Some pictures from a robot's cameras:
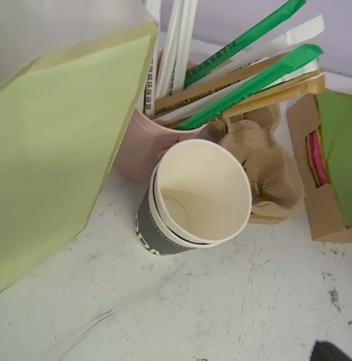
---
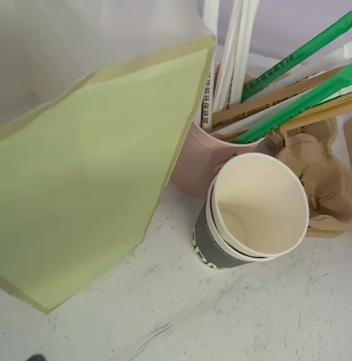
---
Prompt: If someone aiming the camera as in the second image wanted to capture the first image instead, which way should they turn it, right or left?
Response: Right

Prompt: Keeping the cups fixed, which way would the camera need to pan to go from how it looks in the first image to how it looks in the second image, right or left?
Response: Left

